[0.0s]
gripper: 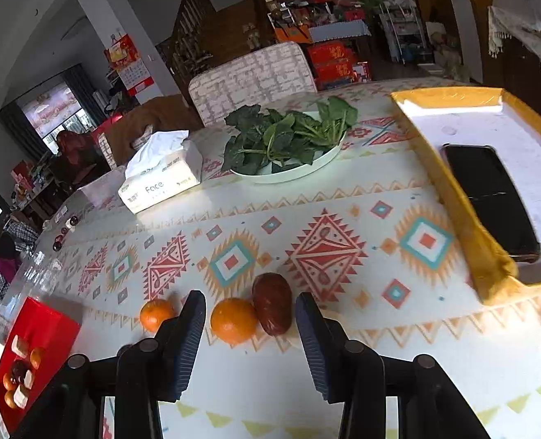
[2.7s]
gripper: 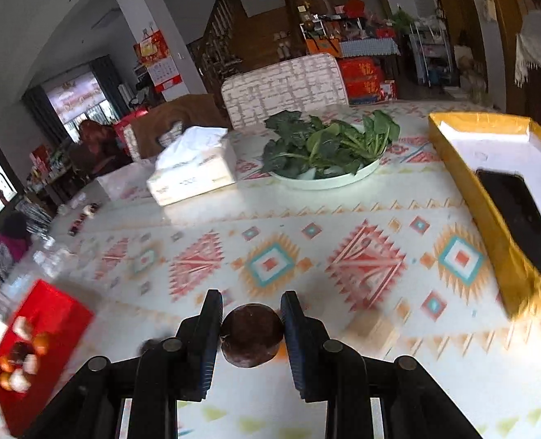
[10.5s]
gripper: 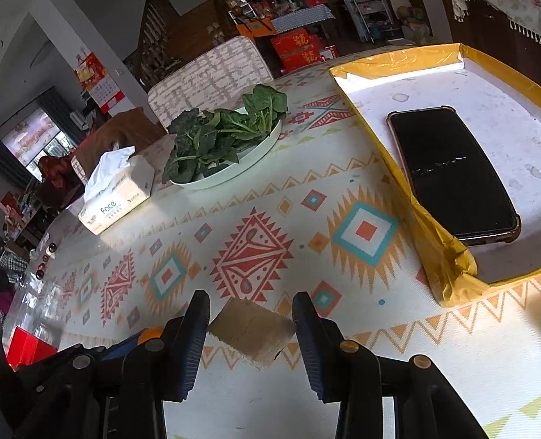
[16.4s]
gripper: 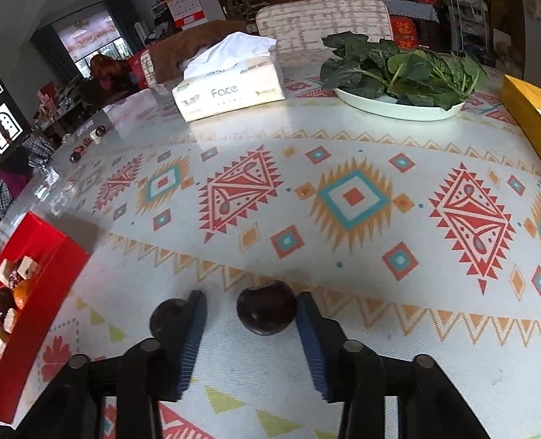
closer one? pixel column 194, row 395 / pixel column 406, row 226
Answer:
pixel column 194, row 395
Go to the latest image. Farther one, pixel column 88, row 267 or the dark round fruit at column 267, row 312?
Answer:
pixel column 88, row 267
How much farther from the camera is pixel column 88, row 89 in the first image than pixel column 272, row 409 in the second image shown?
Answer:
4.71 meters
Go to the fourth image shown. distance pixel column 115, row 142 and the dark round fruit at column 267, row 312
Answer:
0.44 meters
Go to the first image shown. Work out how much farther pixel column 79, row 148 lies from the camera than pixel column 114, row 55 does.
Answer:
0.93 meters
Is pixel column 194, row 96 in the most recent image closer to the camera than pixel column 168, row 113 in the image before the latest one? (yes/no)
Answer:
yes
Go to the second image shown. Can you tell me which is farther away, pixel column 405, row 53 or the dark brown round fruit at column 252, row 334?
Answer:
pixel column 405, row 53
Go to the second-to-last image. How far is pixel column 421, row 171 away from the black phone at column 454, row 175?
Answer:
0.03 meters
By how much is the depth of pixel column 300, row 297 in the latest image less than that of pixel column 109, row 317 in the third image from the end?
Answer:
0.13 meters
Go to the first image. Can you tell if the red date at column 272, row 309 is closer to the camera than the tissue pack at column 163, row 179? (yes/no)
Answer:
yes
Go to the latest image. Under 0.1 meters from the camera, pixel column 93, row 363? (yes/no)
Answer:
yes
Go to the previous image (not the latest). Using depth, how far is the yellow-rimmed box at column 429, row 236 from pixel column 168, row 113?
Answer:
0.86 meters
